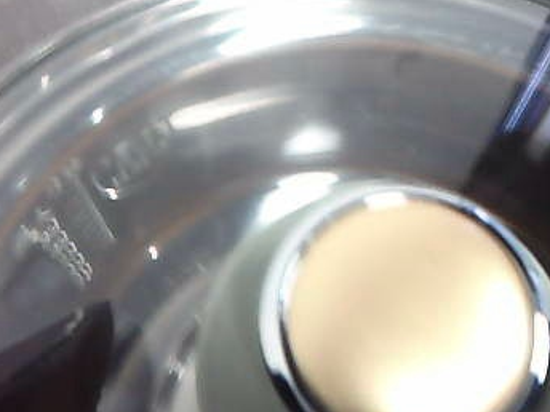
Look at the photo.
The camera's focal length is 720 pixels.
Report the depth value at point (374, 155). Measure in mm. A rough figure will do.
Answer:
About 234 millimeters.
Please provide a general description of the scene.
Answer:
The photo is a blurry close-up of a transparent, curved surface resembling a glass lid, with bright reflections and faint raised or printed markings. A round knob with a shiny beige or gold top, a silver rim and a grey side occupies the lower right. Dark shapes are visible at the lower left and along the right edge.
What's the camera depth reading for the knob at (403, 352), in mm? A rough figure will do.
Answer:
About 113 millimeters.
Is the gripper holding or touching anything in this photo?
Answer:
No object can be clearly seen in the gripper's grasp, and the dark shapes at the edges of the view do not show definite contact with anything.
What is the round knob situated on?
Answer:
A transparent, lid-like surface
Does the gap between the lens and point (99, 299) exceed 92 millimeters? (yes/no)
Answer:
Yes.
